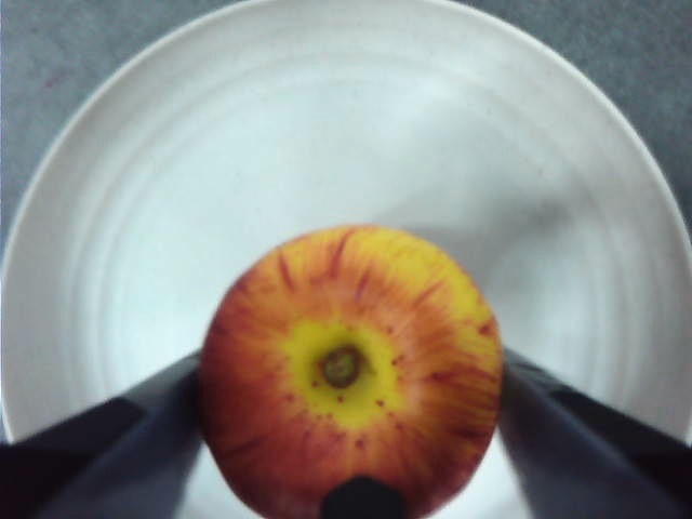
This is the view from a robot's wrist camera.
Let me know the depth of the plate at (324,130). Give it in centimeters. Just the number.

16.9

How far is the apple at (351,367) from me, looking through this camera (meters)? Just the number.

0.100

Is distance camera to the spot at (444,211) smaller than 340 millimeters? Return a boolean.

True

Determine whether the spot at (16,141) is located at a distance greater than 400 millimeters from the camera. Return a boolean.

False

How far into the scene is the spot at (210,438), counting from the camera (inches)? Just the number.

4.0

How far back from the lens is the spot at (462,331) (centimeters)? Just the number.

9.9

